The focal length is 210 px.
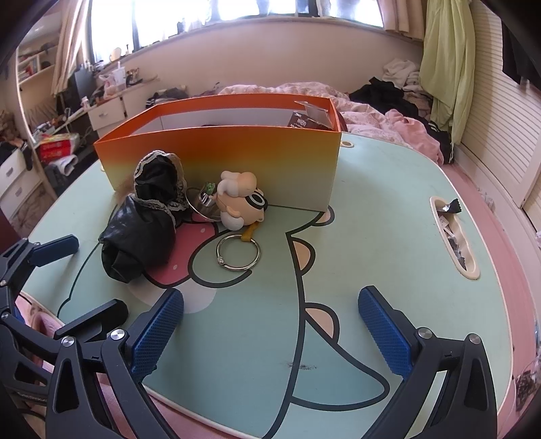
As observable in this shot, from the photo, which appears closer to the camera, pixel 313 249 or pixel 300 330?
pixel 300 330

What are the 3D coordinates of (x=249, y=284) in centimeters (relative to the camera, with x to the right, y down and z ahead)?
(-1.3, 3.6, 13.5)

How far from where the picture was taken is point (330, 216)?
17.8 centimetres

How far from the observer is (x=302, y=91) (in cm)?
61.4

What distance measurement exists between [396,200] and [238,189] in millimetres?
166

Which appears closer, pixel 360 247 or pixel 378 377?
pixel 378 377

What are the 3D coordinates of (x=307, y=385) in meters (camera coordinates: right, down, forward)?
(0.021, 0.083, 0.088)

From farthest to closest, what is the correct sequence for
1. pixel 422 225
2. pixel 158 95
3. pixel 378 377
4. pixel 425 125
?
1. pixel 158 95
2. pixel 425 125
3. pixel 422 225
4. pixel 378 377

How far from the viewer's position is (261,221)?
0.168m

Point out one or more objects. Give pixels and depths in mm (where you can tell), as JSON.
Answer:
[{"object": "small doll keychain", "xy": [240, 199], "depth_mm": 149}, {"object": "dark packet", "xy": [308, 122], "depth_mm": 182}, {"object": "green cartoon-print table", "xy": [389, 216], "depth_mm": 176}, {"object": "crumpled black lace-trimmed cloth", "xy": [142, 230]}, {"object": "metal ring", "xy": [238, 253]}, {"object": "orange box", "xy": [237, 159], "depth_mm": 151}]

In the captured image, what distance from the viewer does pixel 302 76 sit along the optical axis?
1.071 metres

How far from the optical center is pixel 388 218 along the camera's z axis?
174 mm

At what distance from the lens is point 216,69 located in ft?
3.604

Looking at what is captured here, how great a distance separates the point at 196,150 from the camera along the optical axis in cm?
14.9

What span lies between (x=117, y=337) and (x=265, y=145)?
0.468ft

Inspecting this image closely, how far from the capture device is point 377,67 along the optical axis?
0.897 m

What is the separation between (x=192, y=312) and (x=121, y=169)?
176 millimetres

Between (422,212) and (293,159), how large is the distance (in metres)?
0.156
